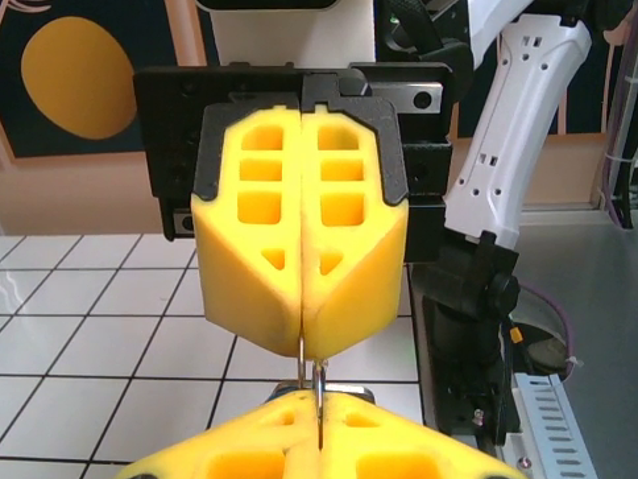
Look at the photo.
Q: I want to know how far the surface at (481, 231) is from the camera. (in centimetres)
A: 44.2 centimetres
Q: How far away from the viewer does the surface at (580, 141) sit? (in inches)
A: 29.1 inches
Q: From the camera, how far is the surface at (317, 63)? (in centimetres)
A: 17.3 centimetres
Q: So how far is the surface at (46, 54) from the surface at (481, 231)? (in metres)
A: 0.665 metres
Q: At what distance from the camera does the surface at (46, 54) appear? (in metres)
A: 0.740 metres
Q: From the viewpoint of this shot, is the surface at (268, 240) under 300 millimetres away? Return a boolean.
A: true
